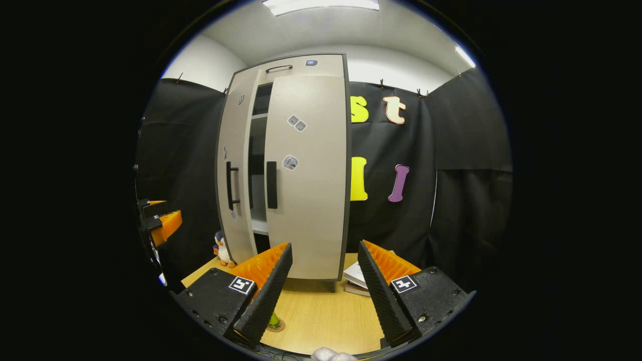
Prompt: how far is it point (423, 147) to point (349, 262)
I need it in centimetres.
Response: 100.6

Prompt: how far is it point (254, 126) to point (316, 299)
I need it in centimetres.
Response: 84.2

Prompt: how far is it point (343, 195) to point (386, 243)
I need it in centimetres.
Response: 82.2

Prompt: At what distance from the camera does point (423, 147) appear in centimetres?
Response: 95.7

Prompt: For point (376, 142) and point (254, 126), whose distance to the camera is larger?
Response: point (376, 142)

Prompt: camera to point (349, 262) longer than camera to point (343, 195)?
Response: yes

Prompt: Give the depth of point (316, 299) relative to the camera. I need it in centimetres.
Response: 47.2

